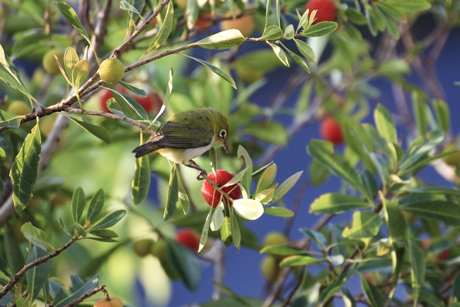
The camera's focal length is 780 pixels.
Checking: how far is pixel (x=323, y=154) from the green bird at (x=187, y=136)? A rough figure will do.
As the crow flies, pixel (x=323, y=154) to the green bird at (x=187, y=136) is 22 centimetres.

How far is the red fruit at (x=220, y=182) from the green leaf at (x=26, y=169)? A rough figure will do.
The 3D distance between the red fruit at (x=220, y=182) and the green leaf at (x=26, y=169) comes to 19 centimetres.

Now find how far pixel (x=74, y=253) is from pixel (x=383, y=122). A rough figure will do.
A straight line from pixel (x=383, y=122) to pixel (x=74, y=253) would be 52 centimetres long.

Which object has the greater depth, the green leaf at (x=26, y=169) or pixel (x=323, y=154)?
Between pixel (x=323, y=154) and the green leaf at (x=26, y=169), the one that lies farther from the camera is pixel (x=323, y=154).

